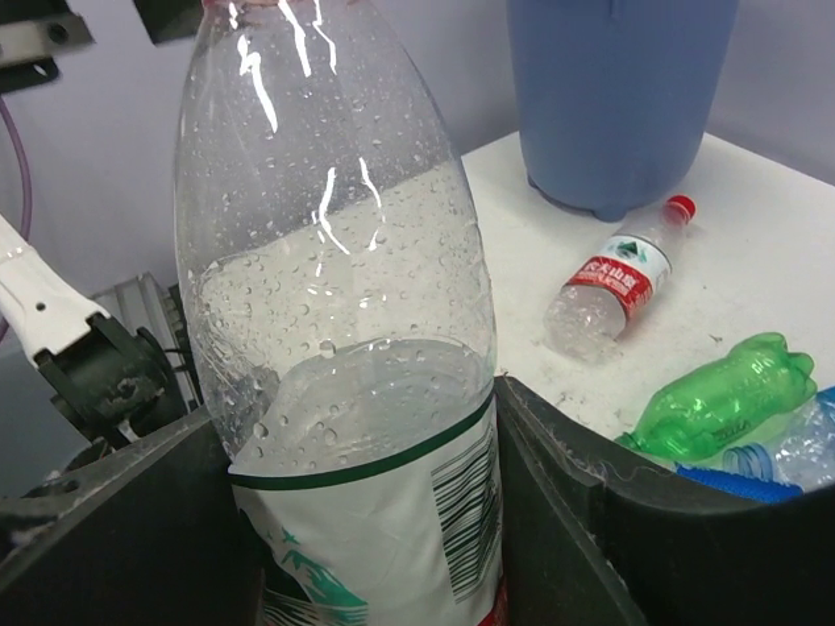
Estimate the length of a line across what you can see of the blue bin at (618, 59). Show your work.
Real span ≈ 19.3 cm
Opposite edges: (519, 110), (709, 110)
Span in the image = 709 - 519 = 190 px
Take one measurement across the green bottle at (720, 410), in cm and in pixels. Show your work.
Real span ≈ 5.6 cm
Opposite edges: (696, 369), (736, 437)
Span in the image = √((736 - 696)² + (437 - 369)²) = 79 px
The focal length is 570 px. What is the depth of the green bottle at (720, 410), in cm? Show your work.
Distance = focal length × real span / span in the image = 570 × 5.6 / 79 = 40.4 cm
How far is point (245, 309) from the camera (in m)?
0.088
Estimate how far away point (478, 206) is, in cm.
73.9
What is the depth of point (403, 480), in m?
0.087
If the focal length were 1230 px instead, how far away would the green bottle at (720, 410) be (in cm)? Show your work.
Distance = focal length × real span / span in the image = 1230 × 5.6 / 79 = 87.2 cm
